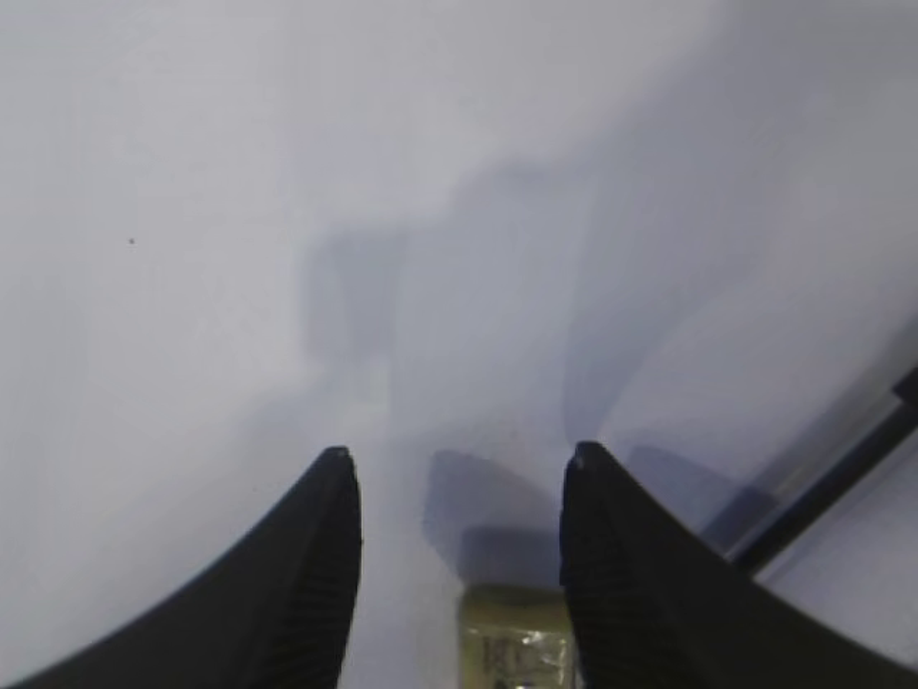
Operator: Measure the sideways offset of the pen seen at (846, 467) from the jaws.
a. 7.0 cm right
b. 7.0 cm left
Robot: a. 7.0 cm right
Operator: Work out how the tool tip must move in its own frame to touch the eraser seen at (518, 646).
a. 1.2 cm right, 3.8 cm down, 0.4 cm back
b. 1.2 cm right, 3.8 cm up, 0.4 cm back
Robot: a. 1.2 cm right, 3.8 cm down, 0.4 cm back
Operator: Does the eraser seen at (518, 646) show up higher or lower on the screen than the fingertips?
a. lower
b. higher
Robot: a. lower
